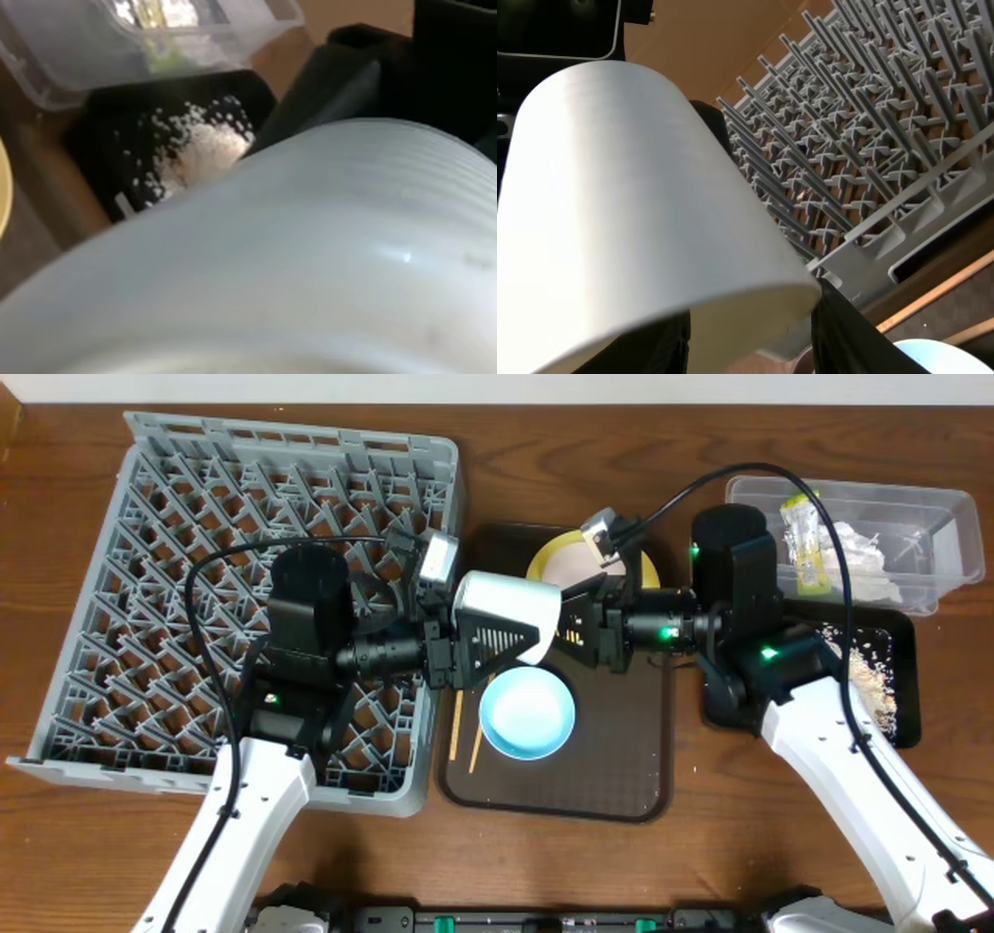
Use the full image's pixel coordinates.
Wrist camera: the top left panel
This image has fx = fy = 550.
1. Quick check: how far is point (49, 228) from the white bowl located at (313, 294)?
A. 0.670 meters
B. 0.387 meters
B.
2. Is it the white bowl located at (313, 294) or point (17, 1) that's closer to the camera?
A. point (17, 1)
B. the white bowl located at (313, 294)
B.
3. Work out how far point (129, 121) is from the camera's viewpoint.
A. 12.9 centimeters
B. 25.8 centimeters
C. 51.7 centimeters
C.
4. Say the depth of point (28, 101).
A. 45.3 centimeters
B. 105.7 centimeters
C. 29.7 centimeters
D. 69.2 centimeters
A.
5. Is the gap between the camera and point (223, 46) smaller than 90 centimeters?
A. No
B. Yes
B.
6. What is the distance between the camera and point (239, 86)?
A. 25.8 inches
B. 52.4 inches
A.
